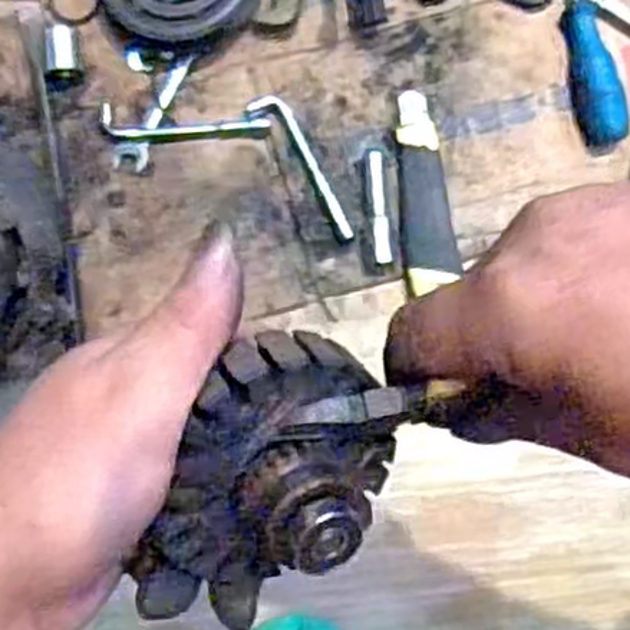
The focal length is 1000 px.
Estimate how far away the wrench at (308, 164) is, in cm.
70.0
